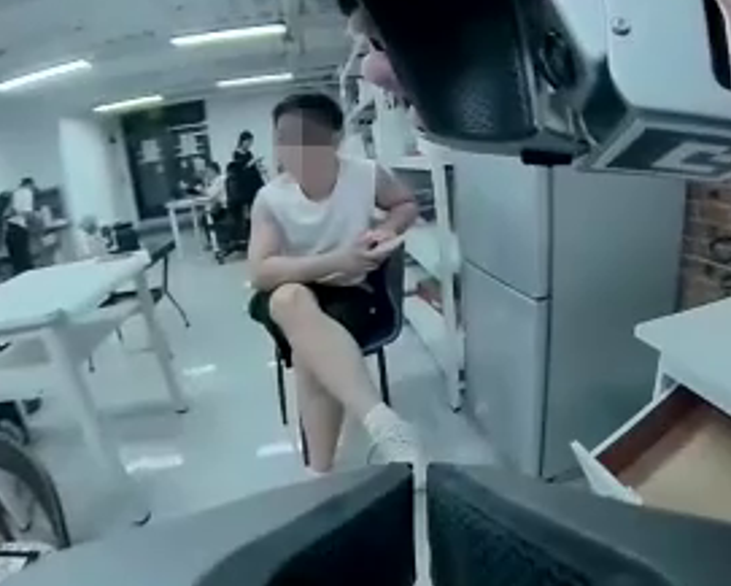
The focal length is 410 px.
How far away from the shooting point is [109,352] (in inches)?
104.69

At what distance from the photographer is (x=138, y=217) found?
4734 millimetres

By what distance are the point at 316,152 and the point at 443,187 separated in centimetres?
46.3

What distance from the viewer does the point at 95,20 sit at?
333.6cm

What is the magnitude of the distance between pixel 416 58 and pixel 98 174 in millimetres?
5771

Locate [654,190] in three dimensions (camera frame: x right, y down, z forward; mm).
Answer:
(792, -280, 940)

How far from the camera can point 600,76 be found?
8.7cm

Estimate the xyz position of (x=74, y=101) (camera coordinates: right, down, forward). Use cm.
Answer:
(-361.3, -226.7, 421.6)

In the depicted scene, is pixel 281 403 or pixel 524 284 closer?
pixel 524 284

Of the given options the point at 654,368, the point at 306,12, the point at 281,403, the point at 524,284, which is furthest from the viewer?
the point at 306,12

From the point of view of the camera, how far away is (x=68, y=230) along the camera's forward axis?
4779mm

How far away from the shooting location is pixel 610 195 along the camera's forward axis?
92.1cm

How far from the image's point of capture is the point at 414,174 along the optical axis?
188.8 centimetres

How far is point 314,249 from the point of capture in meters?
1.29

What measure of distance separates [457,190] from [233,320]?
211.3cm

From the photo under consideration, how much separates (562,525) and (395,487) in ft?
0.14

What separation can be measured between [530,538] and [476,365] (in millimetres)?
1481

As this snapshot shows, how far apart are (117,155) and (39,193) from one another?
1196 mm

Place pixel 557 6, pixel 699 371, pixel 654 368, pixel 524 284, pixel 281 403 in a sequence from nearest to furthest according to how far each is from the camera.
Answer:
pixel 557 6
pixel 699 371
pixel 524 284
pixel 654 368
pixel 281 403

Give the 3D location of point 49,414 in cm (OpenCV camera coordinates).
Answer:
(-175.9, 68.3, 198.0)

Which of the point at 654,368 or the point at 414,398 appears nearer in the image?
the point at 654,368

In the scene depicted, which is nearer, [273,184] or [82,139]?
[273,184]

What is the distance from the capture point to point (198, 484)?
1461 millimetres
